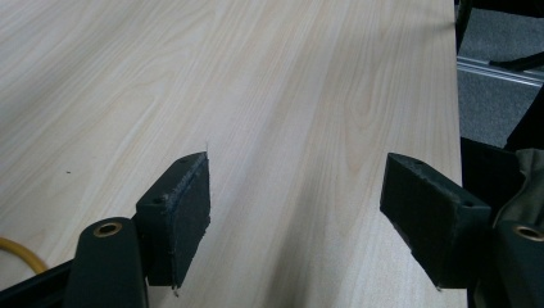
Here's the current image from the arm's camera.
<question>Distance of point <268, 54> from the lens?
(A) 12.6 cm
(B) 24.8 cm
(C) 17.7 cm</question>
<answer>B</answer>
<question>Depth reading at point <125, 82>?
(A) 22.9 cm
(B) 10.7 cm
(C) 5.0 cm
(D) 2.3 cm</question>
<answer>A</answer>
<question>Of point <430, 289> and point <18, 91>, which one is farther from the camera?
(A) point <430, 289>
(B) point <18, 91></question>
<answer>B</answer>
<question>What distance separates point <244, 104> from the camera?
(A) 14.4 cm
(B) 21.6 cm</question>
<answer>B</answer>
<question>How long would a straight line from point <268, 54> to point <18, 91> be?
(A) 12.2 cm
(B) 20.7 cm
(C) 35.3 cm</question>
<answer>B</answer>
<question>Where along the depth axis is point <276, 128>, counting from the camera?
(A) 20.4 cm
(B) 43.9 cm
(C) 9.5 cm</question>
<answer>A</answer>
